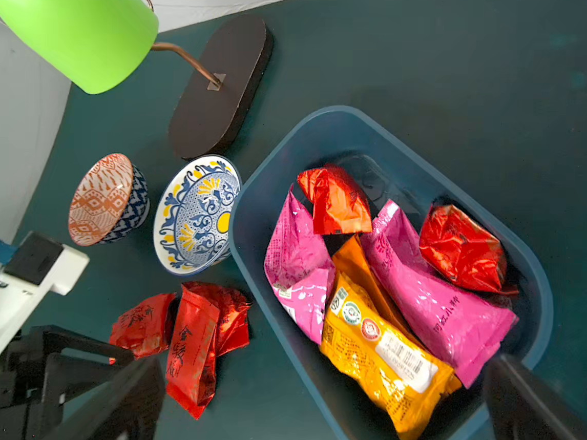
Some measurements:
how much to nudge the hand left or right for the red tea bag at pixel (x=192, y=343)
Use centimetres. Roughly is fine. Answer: It's 12 centimetres left.
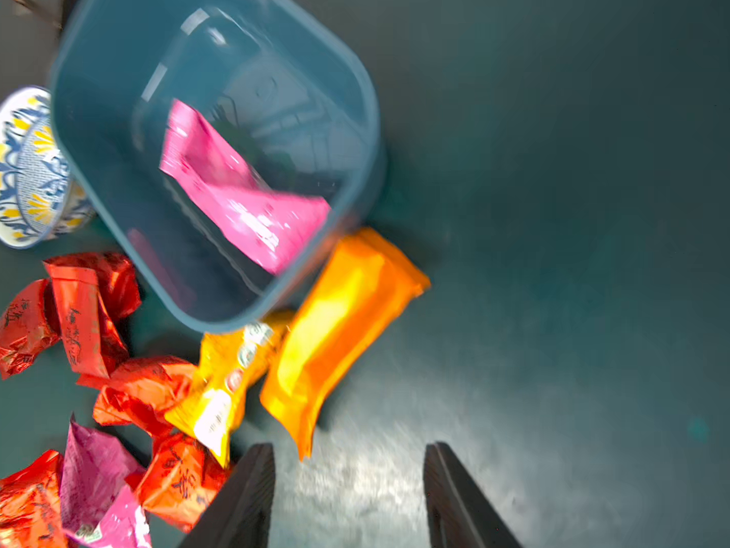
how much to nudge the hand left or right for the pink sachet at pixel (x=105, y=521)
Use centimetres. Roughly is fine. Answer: It's 17 centimetres left.
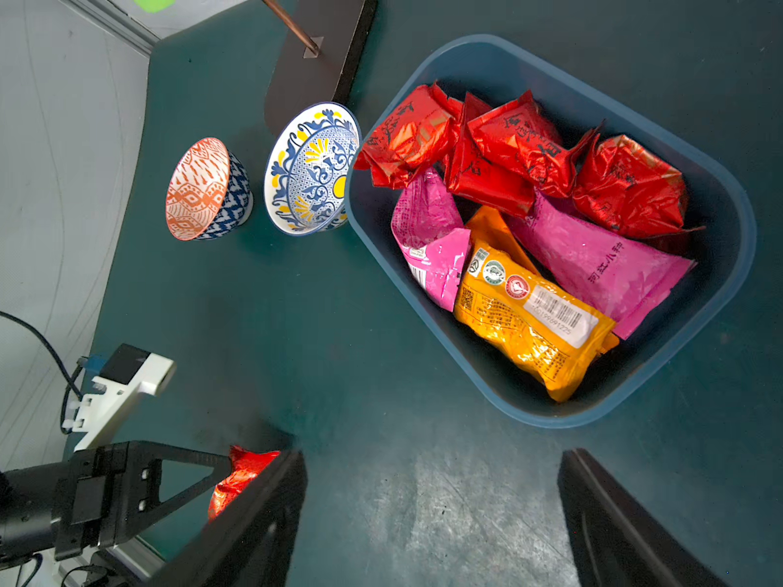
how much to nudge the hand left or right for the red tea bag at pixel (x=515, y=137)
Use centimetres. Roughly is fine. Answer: It's 6 centimetres right.
